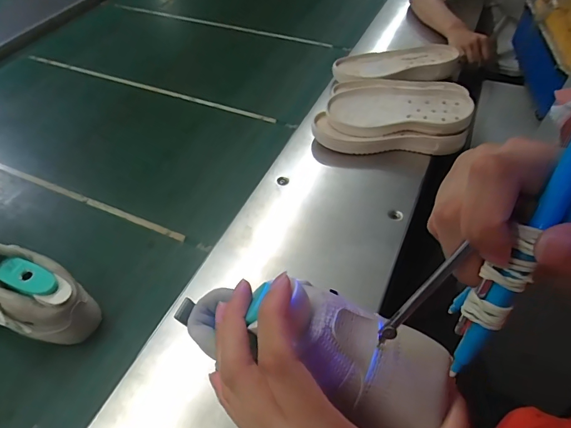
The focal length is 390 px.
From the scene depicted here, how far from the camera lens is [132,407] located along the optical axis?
0.413 metres

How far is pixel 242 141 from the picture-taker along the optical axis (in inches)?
29.01

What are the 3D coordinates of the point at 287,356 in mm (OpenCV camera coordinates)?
(1, 61, 168)

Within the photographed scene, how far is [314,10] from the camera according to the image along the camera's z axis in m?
1.240

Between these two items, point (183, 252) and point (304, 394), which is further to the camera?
point (183, 252)

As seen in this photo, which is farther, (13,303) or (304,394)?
(13,303)

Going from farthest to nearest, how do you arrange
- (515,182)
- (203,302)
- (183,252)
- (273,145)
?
(273,145) > (183,252) > (203,302) > (515,182)

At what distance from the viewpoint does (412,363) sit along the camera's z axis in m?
0.193

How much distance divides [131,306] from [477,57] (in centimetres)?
81.5

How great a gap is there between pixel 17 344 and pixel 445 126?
0.667 metres

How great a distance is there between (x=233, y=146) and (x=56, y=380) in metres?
0.459

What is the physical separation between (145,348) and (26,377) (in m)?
0.149

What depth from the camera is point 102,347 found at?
0.485 m

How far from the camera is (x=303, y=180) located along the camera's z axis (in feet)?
2.020

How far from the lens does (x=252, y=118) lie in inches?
30.01

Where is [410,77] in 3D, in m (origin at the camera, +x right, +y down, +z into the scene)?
(0.241, -0.264, 0.759)

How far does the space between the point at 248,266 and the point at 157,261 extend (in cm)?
14.2

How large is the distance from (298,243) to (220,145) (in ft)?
0.960

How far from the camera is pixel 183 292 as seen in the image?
0.498m

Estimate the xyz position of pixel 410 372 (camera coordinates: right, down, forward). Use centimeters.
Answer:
(6.1, 7.8, 19.2)

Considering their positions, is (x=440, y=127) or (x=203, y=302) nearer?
(x=203, y=302)

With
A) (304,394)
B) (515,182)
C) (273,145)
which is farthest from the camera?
(273,145)

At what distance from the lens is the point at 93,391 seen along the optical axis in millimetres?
451
